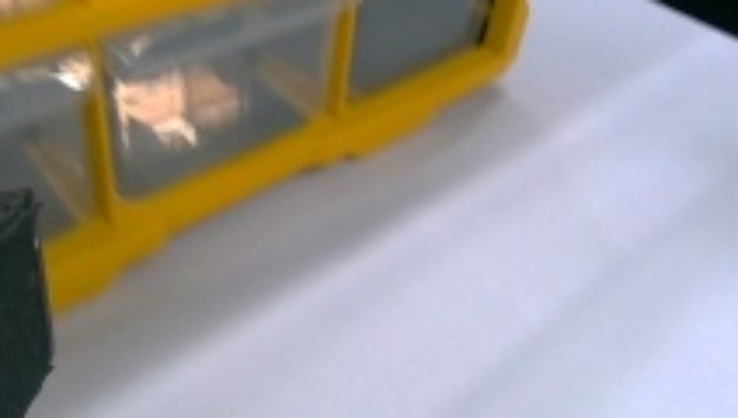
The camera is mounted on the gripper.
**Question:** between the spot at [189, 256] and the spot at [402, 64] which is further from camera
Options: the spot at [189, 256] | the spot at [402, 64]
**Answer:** the spot at [402, 64]

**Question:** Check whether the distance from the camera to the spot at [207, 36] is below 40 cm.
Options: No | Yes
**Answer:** Yes

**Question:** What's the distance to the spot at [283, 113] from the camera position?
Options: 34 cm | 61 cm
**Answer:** 34 cm

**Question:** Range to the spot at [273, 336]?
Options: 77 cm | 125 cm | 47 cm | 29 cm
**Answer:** 29 cm

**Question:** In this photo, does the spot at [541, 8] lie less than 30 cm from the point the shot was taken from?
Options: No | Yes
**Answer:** No

